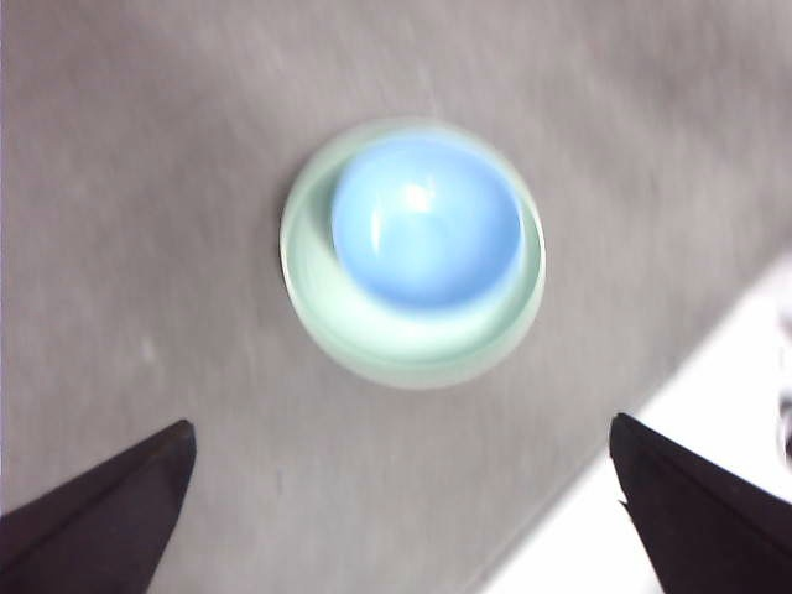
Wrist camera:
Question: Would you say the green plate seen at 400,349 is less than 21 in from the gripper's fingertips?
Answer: Yes.

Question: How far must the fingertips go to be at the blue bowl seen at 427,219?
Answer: It measures 33.2 cm.

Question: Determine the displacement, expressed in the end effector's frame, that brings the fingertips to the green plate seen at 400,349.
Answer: It's 0.5 cm to the left, 11.3 cm down and 27.6 cm forward in the gripper's frame.

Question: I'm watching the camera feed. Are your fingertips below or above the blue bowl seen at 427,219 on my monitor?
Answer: The fingertips appear below the blue bowl seen at 427,219 in the frame.

